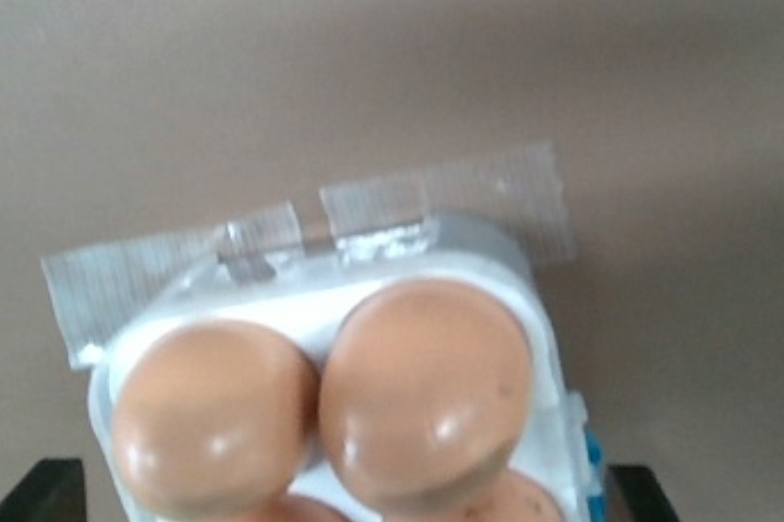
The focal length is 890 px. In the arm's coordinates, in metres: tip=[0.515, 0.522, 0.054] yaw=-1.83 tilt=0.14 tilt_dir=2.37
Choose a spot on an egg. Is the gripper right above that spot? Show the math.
Egg: pixel (215, 404)
Going straight down, the gripper lands at: (353, 481)
Offset right in the image ≈ -0.026 m
Offset up in the image ≈ 0.014 m
Image right, in the arm's axes = (cos(yaw), sin(yaw)) = (cos(-1.83), sin(-1.83)) = (-0.256, -0.967)
Image up, in the arm's axes = (-sin(yaw), cos(yaw)) = (0.967, -0.256)
Move = offset right × image right + offset up × image up = -0.026 × (-0.256, -0.967) + 0.014 × (0.967, -0.256) = (0.020, 0.022) m
Target = tip + move = (0.515, 0.522) + (0.020, 0.022) = (0.535, 0.544) m
Distance to move = √(0.020² + 0.022²) = 0.030 m
Lined up (within 0.02 m)? 0.030 ≥ 0.02, so no
